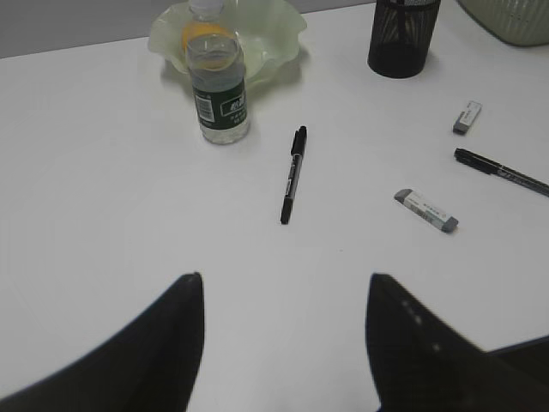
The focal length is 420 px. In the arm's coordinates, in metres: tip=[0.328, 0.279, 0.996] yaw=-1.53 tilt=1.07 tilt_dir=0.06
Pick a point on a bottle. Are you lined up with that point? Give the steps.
Bottle: at (214, 56)
Going straight down, the gripper lands: below the picture
Gap right in the picture ≈ -0.070 m
Gap up in the picture ≈ 0.326 m
Picture right, in the arm's axes = (cos(yaw), sin(yaw)) = (cos(-1.53), sin(-1.53)) = (0.041, -0.999)
Picture up, in the arm's axes = (-sin(yaw), cos(yaw)) = (0.999, 0.041)
Move = gap right × picture right + gap up × picture up = -0.070 × (0.041, -0.999) + 0.326 × (0.999, 0.041) = (0.323, 0.083) m
Goal = tip + move = (0.328, 0.279) + (0.323, 0.083) = (0.651, 0.362) m
Distance to move = √(0.323² + 0.083²) = 0.333 m
Lined up (within 0.02 m)? 0.333 ≥ 0.02, so no
